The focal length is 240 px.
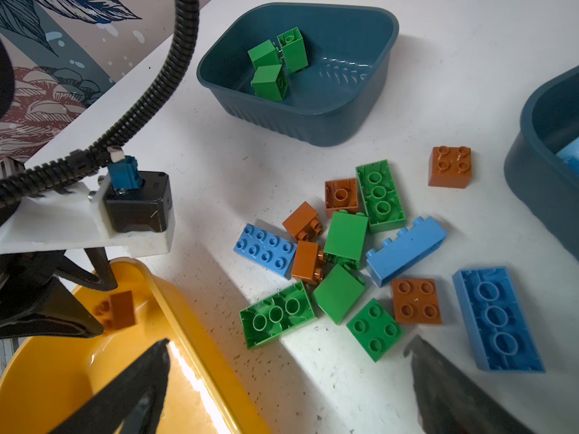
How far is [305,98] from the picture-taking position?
0.34 metres

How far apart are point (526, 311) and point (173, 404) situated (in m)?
0.30

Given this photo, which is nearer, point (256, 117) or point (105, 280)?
point (105, 280)

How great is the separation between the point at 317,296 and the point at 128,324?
18.3 cm

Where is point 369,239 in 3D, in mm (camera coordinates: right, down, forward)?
(78, 21, 238)

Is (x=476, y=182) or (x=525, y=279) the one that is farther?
(x=476, y=182)

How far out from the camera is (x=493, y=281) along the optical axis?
18.7 centimetres

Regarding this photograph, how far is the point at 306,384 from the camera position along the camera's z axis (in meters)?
0.21

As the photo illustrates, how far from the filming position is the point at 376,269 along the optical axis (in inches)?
7.75

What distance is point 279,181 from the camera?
30.0 cm

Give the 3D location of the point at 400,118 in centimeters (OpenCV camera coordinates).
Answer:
(13.2, -11.0, 28.8)

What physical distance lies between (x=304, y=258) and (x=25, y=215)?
0.19 metres

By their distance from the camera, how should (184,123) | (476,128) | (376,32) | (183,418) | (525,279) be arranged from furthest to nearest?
(184,123) > (376,32) > (476,128) > (183,418) > (525,279)

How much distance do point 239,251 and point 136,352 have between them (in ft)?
0.48

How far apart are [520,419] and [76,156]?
0.31 meters

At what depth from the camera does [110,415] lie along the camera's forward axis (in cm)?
6.5

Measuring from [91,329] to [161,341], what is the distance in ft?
0.51

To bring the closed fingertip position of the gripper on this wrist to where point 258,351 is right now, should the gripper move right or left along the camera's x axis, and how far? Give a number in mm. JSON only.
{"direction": "left", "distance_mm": 28}

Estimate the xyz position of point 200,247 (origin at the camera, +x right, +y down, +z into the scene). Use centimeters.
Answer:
(-10.6, 3.3, 29.3)

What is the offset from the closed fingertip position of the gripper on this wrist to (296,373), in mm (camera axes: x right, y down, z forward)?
(7, 77, 117)

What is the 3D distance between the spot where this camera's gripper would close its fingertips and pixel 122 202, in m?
0.12

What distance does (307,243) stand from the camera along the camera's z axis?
0.734ft

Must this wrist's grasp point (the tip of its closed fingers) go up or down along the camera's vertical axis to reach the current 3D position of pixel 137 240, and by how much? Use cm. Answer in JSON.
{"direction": "up", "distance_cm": 3.5}

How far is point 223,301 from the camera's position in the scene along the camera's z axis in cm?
25.7

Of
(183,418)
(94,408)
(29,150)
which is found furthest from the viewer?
(29,150)

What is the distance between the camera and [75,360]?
0.845 feet

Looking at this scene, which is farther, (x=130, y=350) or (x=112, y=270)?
(x=130, y=350)
